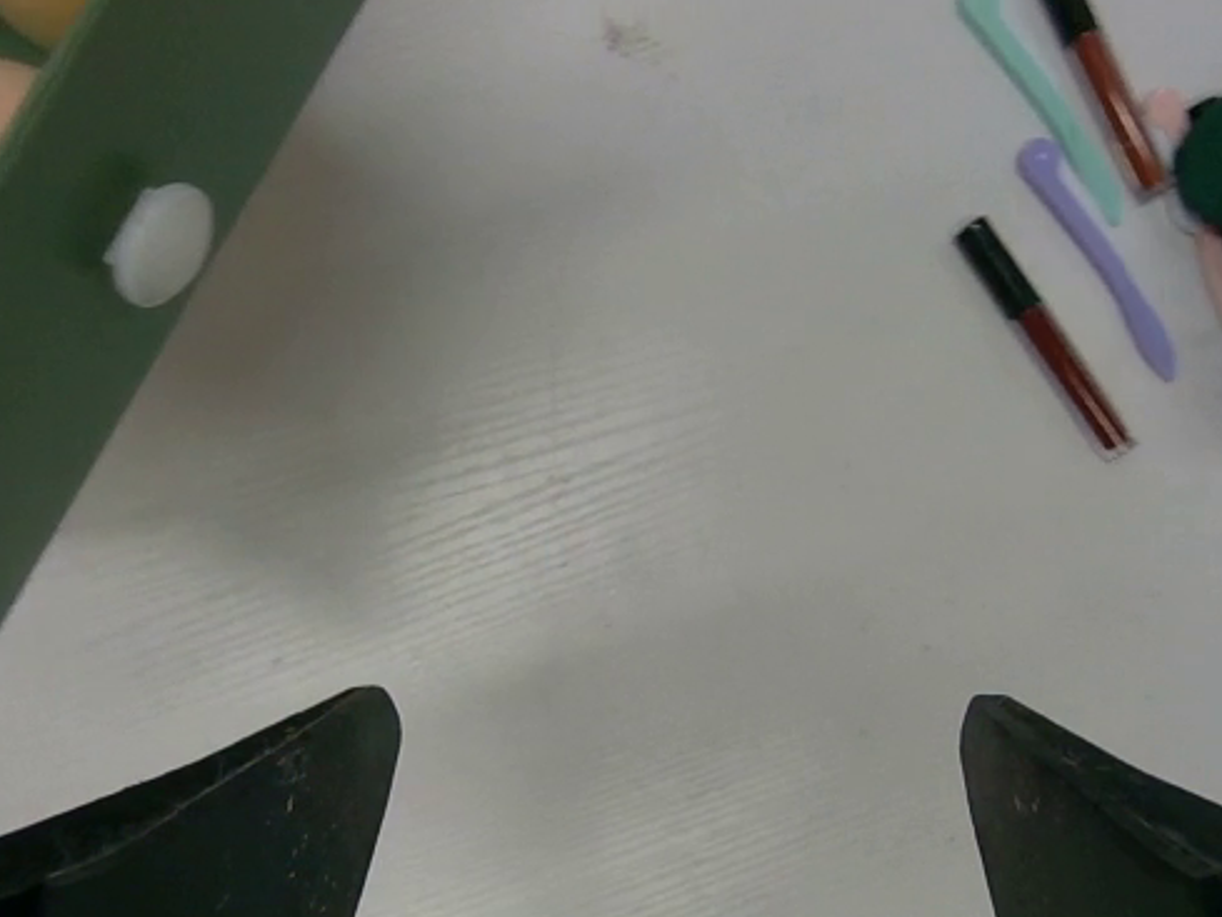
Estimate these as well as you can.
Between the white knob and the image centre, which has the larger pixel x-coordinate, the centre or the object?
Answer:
the centre
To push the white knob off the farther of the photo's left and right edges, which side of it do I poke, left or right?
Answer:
left
